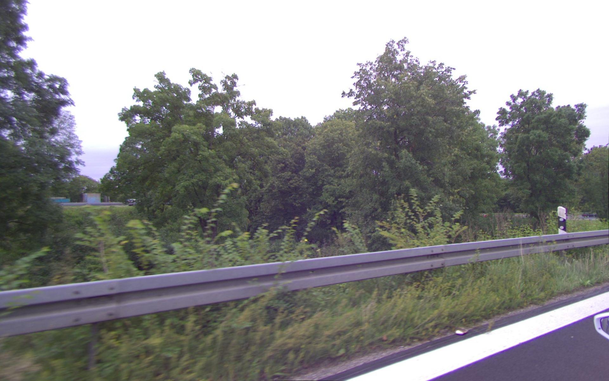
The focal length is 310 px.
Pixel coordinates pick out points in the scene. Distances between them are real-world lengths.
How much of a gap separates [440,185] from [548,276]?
221 inches

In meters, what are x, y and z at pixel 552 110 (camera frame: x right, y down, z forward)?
(18.89, -6.05, 24.06)

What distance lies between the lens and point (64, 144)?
40.7 ft

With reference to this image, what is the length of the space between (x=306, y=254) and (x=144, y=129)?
1570 cm

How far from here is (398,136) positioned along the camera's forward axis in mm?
12341

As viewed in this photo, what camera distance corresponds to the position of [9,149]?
1240 cm

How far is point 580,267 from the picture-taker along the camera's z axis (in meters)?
5.89

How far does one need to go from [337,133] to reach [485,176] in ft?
56.2

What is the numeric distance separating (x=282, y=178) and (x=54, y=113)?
775 inches

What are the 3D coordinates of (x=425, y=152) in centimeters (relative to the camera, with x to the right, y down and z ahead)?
(414, -136, 1092)

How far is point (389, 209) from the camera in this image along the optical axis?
10741 mm

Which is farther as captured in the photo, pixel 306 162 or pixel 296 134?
pixel 296 134

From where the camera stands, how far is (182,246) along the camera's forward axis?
27347mm

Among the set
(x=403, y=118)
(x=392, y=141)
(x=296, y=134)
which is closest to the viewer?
(x=403, y=118)

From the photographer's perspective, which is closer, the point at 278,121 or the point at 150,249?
the point at 278,121

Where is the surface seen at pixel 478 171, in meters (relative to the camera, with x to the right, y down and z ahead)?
(10.45, -1.24, 19.05)

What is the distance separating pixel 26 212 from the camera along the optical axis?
13745 mm

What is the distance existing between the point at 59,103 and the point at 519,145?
3159cm

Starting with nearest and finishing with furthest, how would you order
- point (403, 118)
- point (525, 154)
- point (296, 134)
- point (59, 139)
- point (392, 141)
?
point (403, 118) < point (392, 141) < point (59, 139) < point (525, 154) < point (296, 134)

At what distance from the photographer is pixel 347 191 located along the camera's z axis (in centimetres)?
3062

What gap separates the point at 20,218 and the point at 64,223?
1.84 m

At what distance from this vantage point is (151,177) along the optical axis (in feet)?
68.3

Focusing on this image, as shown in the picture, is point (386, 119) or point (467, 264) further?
point (386, 119)
